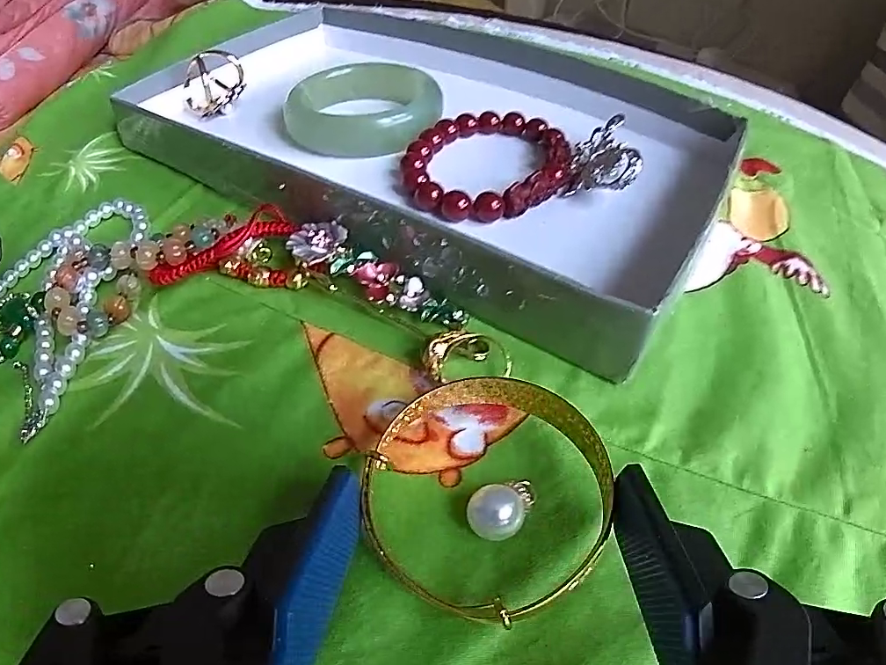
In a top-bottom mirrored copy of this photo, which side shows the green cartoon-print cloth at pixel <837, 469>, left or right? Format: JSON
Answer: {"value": "right"}
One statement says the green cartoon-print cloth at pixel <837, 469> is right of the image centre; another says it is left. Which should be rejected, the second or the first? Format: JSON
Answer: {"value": "the second"}
